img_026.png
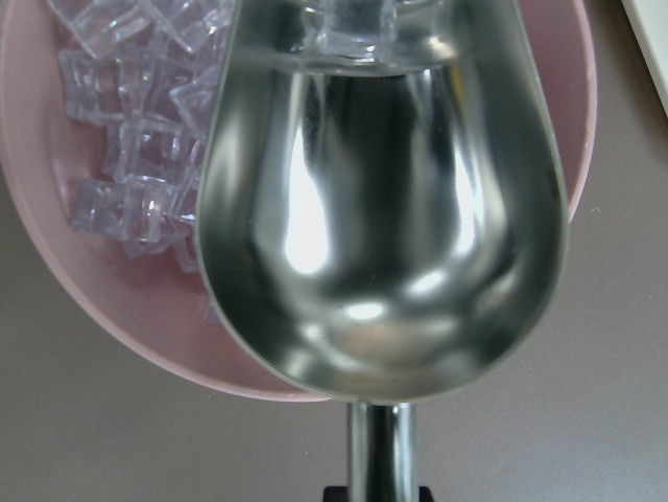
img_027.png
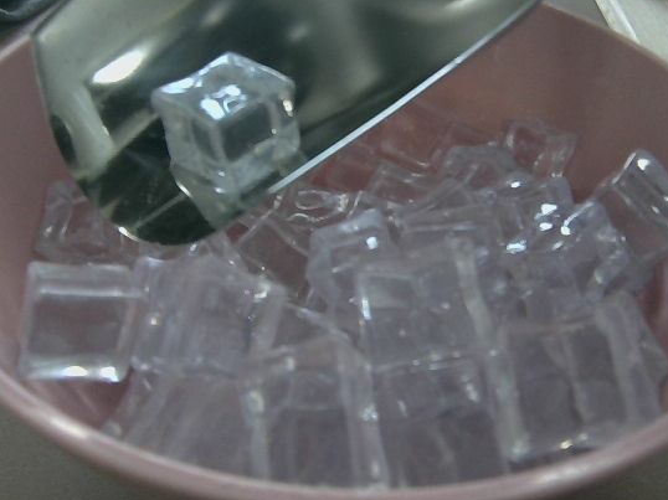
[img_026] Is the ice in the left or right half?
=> Left.
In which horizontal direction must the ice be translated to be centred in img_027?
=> Right.
